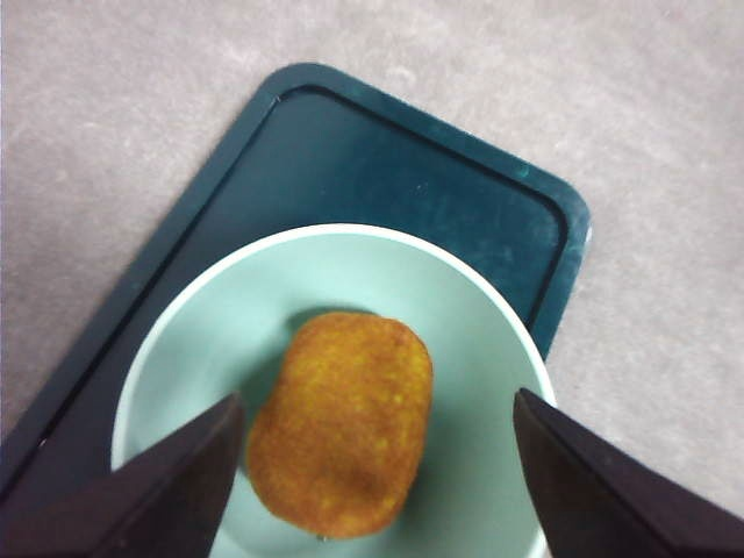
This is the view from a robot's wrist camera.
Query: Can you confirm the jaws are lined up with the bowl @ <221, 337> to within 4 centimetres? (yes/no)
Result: no
